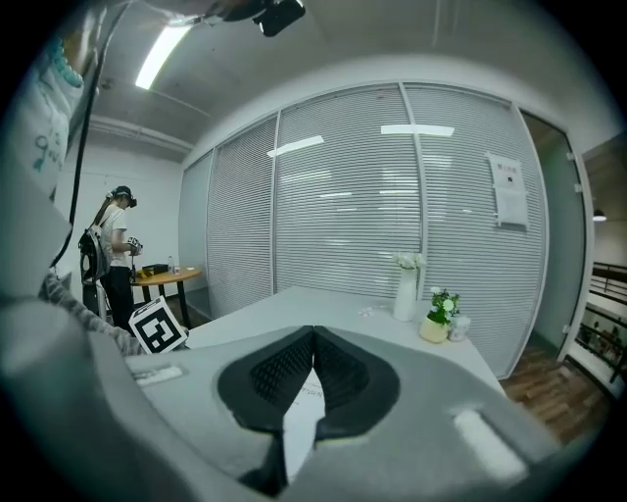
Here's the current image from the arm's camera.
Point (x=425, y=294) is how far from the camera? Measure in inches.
It's 31.8 inches away.
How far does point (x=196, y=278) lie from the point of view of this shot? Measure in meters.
Depth: 1.856 meters.
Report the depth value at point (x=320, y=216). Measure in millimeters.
Roughly 1069 millimeters from the viewpoint.
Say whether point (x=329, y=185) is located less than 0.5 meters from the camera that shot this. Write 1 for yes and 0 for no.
0
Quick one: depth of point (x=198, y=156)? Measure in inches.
It's roughly 69.5 inches from the lens.
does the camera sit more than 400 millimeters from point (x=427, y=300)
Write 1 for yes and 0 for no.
1
